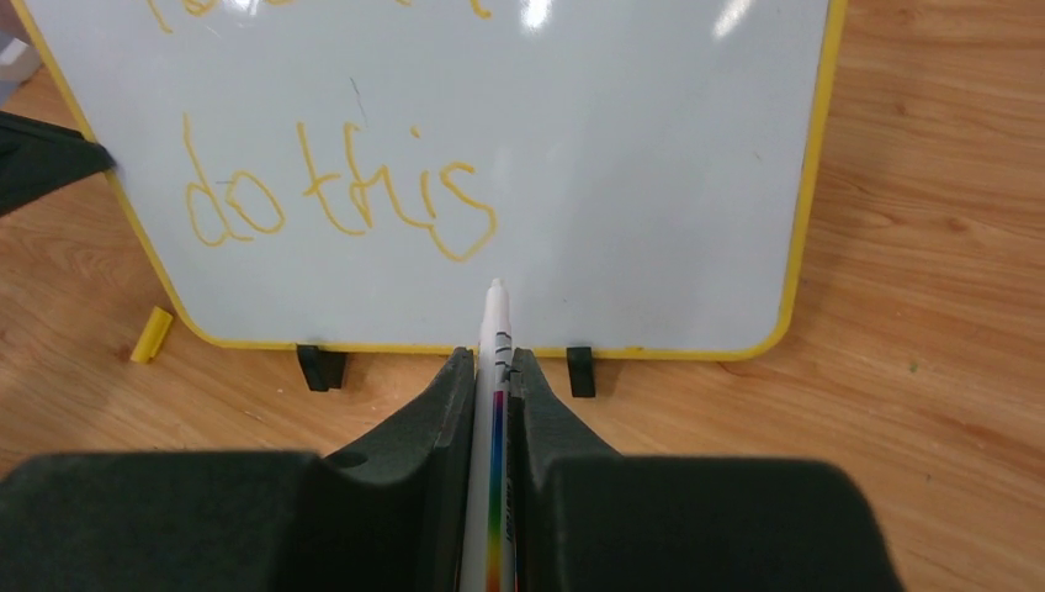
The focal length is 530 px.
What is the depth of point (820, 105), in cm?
19.9
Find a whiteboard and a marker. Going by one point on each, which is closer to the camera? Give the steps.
Whiteboard: pixel (382, 153), depth ≈ 24.4 cm
Marker: pixel (488, 555), depth ≈ 9.7 cm
Compare the depths: 9.7 < 24.4
Closer to the camera: marker
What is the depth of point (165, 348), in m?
0.381
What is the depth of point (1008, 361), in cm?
26.0
